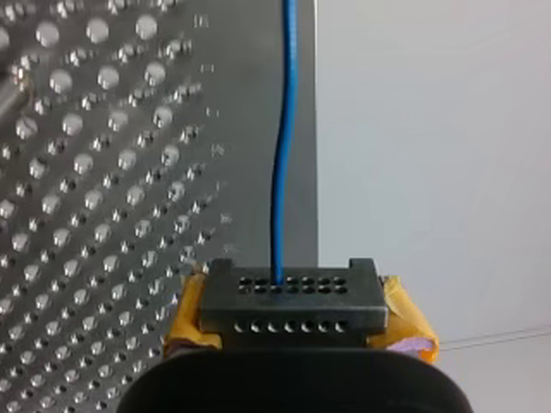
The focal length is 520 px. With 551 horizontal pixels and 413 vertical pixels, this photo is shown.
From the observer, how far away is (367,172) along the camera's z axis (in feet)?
3.334

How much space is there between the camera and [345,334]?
11.0 cm

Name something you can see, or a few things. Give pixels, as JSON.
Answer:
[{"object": "cable", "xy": [284, 155]}]

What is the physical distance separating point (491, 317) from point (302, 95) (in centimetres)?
123.3

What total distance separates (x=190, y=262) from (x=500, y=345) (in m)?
1.241

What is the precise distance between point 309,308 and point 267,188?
0.534 ft

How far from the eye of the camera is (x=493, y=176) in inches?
42.69

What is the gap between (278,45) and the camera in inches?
9.14

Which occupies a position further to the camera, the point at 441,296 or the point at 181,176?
the point at 441,296

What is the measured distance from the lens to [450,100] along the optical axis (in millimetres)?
976

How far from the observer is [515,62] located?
0.960 meters

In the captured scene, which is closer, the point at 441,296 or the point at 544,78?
the point at 544,78

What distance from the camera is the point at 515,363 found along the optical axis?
1.255m

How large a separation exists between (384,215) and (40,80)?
3.012ft

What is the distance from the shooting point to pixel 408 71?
0.922 metres

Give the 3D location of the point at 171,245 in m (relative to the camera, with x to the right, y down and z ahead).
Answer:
(-0.056, 0.021, 0.278)

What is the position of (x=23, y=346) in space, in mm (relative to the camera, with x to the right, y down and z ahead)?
(-144, 80, 298)
